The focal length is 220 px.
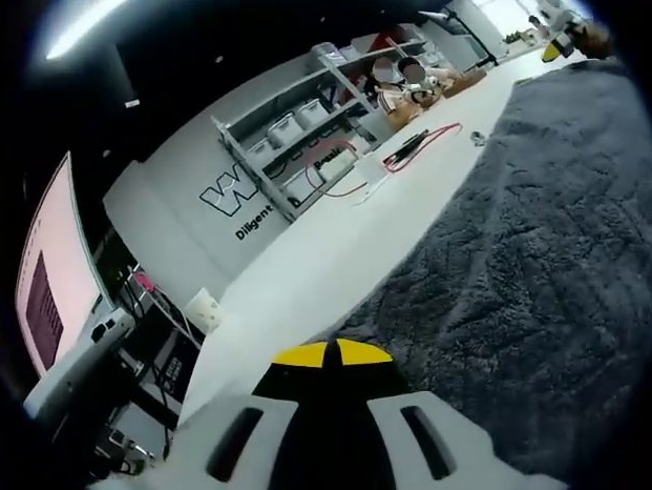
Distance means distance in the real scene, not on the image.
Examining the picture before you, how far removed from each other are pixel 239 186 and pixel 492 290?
2393 millimetres

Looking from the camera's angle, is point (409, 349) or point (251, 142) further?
point (251, 142)

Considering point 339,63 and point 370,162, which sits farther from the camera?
point 339,63

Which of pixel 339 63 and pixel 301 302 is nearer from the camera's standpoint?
pixel 301 302

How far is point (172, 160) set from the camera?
1889mm

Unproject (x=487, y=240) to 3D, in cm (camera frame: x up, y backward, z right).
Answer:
(0.3, -10.0, 9.0)

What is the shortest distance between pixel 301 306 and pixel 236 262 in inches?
83.36

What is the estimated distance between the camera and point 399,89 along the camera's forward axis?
121.5cm

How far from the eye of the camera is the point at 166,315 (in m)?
1.631

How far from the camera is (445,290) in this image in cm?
10.2

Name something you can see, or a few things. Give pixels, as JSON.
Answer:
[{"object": "red cable", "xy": [424, 144]}]

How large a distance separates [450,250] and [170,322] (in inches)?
92.11

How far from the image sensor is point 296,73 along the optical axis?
2.430 metres

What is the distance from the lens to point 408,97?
111.5 cm

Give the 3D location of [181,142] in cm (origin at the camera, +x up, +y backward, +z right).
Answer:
(114.9, -192.2, -163.8)

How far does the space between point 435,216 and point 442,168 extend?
116 mm

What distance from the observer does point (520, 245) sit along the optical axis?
0.256ft

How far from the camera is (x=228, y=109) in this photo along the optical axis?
83.31 inches
